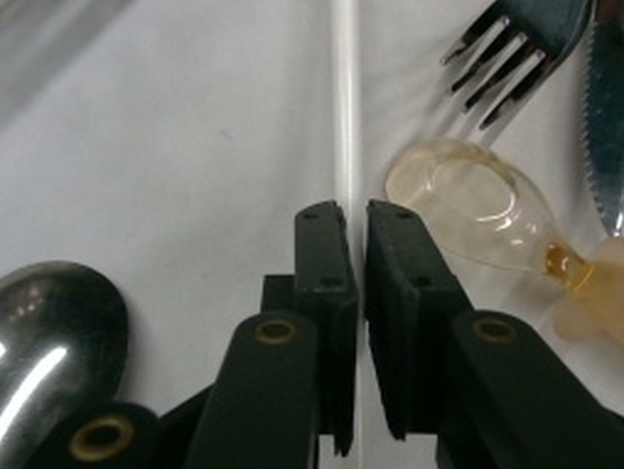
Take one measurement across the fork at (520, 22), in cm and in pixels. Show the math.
Actual size ≈ 2.4 cm
Edge pixels: (496, 0), (562, 60)
Size in pixels = sqrt((562 - 496)^2 + (60 - 0)^2) = 89 px
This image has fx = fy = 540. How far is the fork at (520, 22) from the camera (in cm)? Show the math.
Depth = focal length * actual size / size in pixels = 540 * 2.4 / 89 = 14.6 cm
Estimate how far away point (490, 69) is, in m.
0.140
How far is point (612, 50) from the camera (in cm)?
13.6
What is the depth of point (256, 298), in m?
0.125
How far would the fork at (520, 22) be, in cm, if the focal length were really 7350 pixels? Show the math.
Depth = focal length * actual size / size in pixels = 7350 * 2.4 / 89 = 198.2 cm
